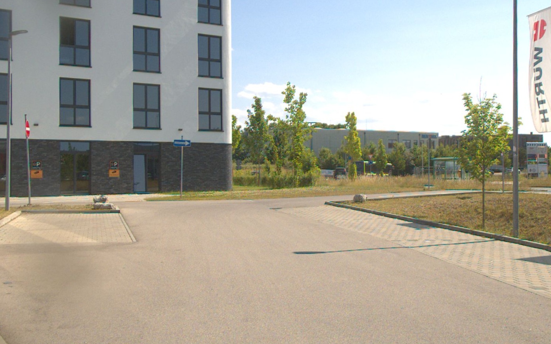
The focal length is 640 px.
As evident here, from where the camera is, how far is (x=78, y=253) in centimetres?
1140

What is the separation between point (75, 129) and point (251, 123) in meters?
16.9

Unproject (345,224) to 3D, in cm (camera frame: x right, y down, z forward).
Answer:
(199, 143, 1825)

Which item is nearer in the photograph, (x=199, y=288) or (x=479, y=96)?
(x=199, y=288)

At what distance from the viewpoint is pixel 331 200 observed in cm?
2913

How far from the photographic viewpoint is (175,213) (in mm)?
22133

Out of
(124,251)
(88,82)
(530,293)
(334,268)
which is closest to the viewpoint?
(530,293)

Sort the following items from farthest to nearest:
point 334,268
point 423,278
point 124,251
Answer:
point 124,251 → point 334,268 → point 423,278

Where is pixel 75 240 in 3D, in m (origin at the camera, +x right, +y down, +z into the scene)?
(-4.18, 1.36, 13.54)

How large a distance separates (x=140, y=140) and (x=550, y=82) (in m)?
23.8

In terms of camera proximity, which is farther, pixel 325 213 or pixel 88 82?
pixel 88 82

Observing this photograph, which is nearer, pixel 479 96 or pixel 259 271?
pixel 259 271

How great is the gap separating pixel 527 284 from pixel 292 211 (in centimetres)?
1550

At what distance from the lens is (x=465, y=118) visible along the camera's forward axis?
23614 mm

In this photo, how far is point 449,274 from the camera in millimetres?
9351

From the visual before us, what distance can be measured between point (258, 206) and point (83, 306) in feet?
65.4

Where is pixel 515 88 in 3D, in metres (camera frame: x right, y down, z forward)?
(5.60, -1.87, 14.77)

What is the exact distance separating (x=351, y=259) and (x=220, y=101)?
3027cm

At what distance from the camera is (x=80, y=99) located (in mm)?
35882

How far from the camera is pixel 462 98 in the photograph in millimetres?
23295

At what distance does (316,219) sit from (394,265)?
9.69 meters

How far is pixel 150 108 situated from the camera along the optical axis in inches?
1497

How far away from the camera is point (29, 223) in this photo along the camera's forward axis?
17.5 meters
